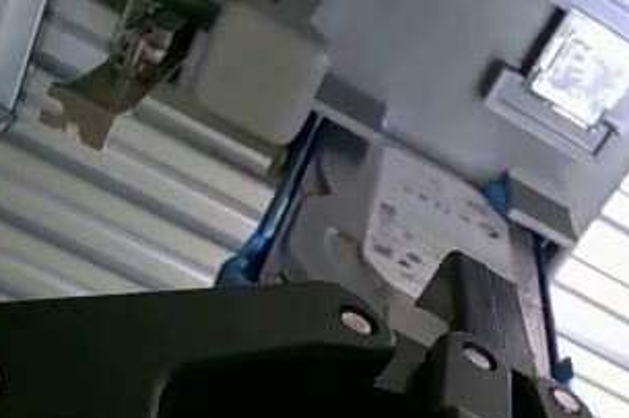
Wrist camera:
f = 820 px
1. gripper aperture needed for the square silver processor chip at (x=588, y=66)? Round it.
4 cm
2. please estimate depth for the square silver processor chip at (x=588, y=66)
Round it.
32 cm
